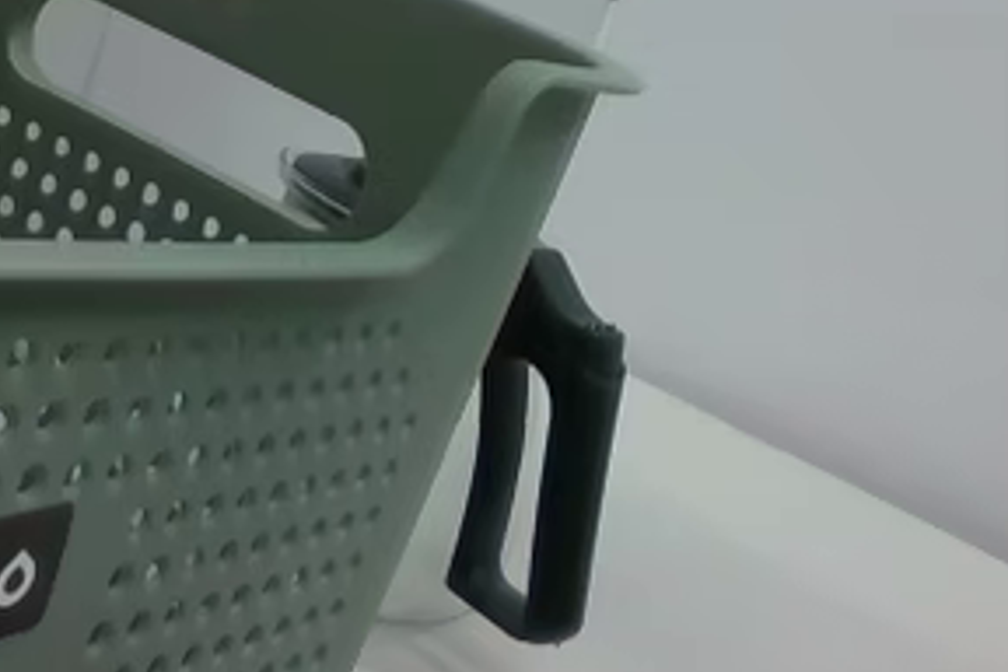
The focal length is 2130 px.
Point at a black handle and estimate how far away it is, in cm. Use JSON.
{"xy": [554, 334], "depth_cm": 58.6}
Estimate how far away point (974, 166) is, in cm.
95.6
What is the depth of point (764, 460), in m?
0.953
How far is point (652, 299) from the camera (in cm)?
103.5
